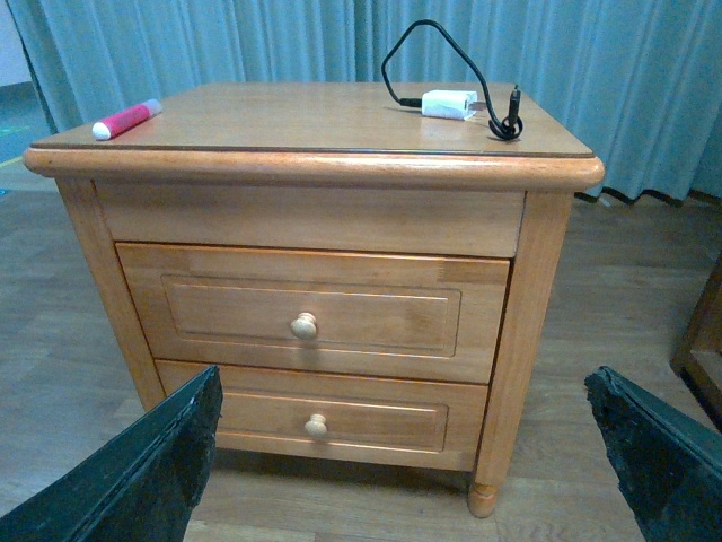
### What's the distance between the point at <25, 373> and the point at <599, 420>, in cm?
104.7 centimeters

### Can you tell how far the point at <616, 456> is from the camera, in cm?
9.1 centimeters

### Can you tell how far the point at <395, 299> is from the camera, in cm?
42.2 centimeters

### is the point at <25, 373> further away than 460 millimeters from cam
yes

